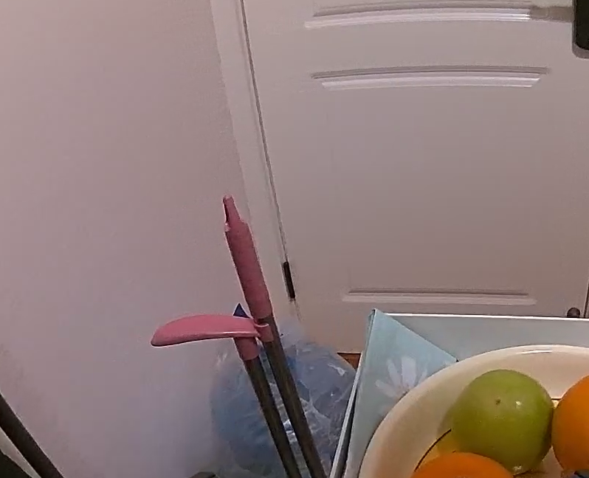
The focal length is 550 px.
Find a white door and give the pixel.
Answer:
(423, 79)

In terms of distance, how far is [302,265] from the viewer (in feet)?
4.575

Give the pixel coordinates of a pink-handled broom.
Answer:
[246, 256]

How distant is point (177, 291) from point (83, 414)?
0.339m

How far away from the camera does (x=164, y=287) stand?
0.976m

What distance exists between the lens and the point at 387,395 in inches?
11.13

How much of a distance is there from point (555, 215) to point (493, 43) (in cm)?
41.3

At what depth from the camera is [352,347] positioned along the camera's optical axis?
1488 mm

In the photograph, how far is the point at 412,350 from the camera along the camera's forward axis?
315 mm

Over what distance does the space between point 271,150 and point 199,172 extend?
215 mm

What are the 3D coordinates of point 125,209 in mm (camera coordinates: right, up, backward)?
(-275, 56, -870)

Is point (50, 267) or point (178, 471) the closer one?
point (50, 267)

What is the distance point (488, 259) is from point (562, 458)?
108.6cm

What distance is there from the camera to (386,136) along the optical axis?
3.845ft

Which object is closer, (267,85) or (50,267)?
(50,267)

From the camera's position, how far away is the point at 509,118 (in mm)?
1071

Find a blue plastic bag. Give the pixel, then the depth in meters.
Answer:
[240, 425], 0.919 meters

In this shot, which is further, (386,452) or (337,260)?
(337,260)

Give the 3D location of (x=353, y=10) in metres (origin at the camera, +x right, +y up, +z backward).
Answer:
(0.102, 0.475, -1.064)

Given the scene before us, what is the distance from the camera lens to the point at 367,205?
126.4cm
